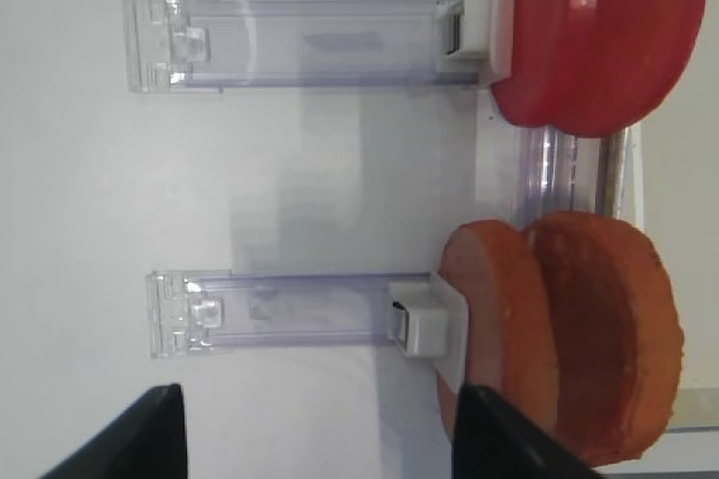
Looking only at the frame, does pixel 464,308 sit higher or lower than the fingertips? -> higher
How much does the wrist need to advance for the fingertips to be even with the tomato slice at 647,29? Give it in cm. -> 10.1cm
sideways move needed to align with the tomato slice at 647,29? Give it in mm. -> 102mm right
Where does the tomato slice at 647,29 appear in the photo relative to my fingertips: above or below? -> above
